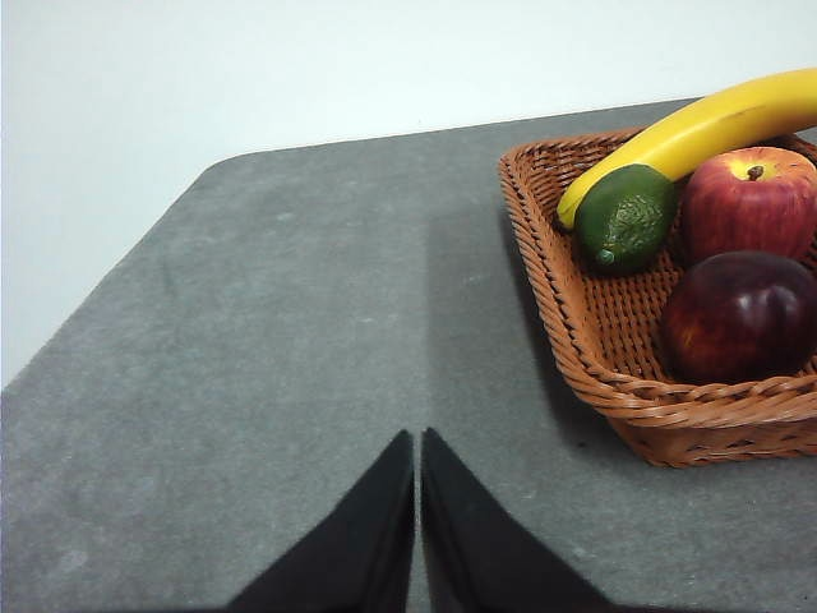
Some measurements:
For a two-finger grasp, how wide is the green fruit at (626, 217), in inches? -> From the image, the width of the green fruit at (626, 217) is estimated at 2.0 inches.
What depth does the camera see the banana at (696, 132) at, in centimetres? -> The camera sees the banana at (696, 132) at a depth of 37.6 centimetres.
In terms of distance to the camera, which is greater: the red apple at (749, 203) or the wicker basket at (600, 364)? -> Of the red apple at (749, 203) and the wicker basket at (600, 364), the more remote from the camera is the red apple.
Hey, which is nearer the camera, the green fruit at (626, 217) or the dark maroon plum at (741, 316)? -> From the camera's viewpoint, the closer of the green fruit at (626, 217) and the dark maroon plum at (741, 316) is the dark maroon plum.
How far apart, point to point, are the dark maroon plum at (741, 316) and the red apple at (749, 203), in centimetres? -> The 3D distance between the dark maroon plum at (741, 316) and the red apple at (749, 203) comes to 9.0 centimetres.
